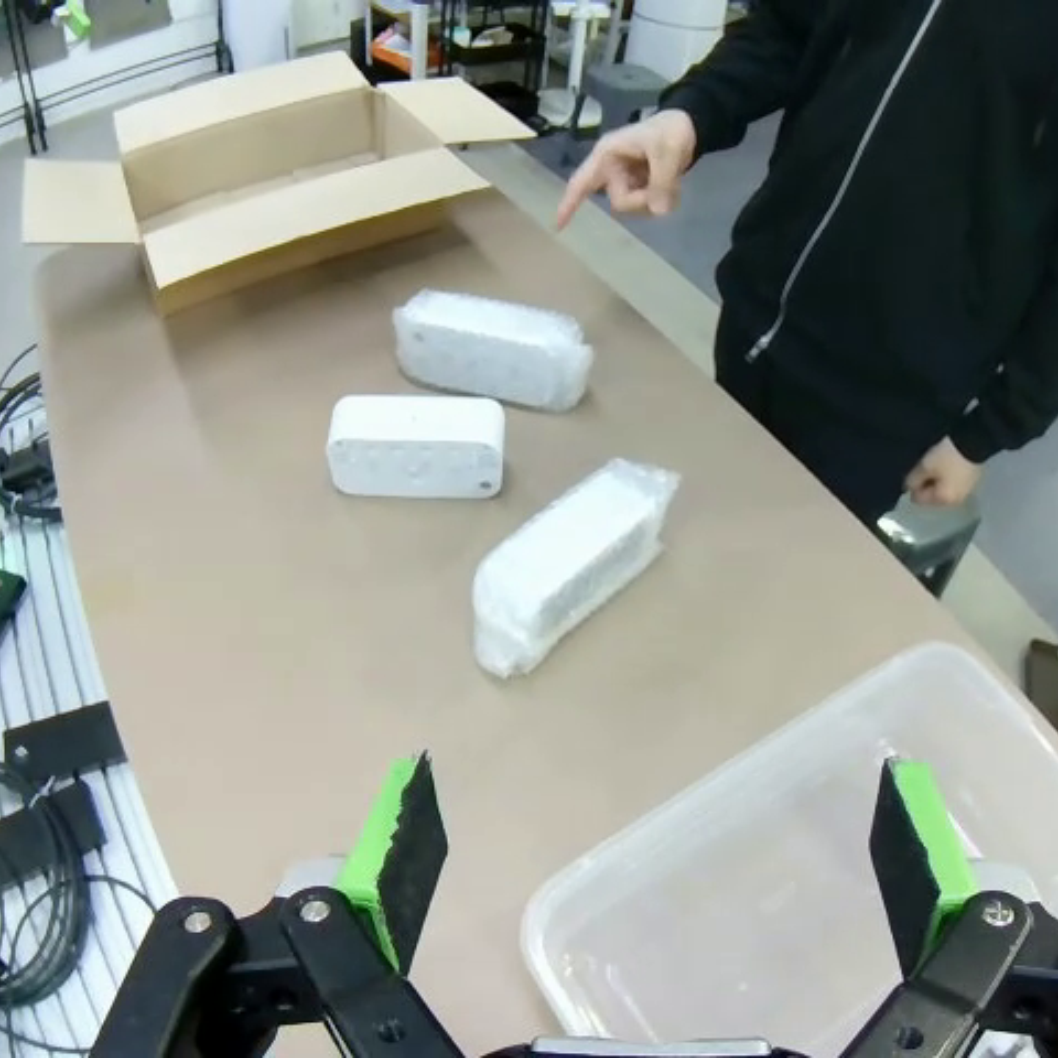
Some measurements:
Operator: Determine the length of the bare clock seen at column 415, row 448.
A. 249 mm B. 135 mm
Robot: B
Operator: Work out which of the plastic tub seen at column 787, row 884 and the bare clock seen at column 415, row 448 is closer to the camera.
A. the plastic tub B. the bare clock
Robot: A
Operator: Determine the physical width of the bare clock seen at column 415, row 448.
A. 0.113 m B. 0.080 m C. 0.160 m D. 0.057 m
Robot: B
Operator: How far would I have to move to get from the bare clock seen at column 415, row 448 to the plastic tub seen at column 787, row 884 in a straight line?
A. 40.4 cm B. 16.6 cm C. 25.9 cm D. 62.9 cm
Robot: A
